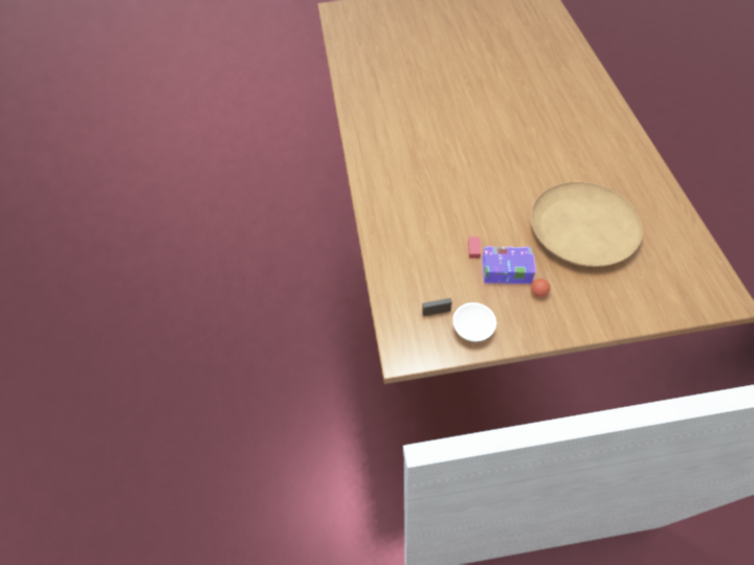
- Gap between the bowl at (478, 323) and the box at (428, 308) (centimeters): 1.9
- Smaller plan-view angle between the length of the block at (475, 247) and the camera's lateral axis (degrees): 86
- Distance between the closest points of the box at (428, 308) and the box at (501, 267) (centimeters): 10.5
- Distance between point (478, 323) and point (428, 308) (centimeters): 11.7
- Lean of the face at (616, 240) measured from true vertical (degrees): 90
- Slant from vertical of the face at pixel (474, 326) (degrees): 90
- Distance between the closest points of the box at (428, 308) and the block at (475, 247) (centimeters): 14.5
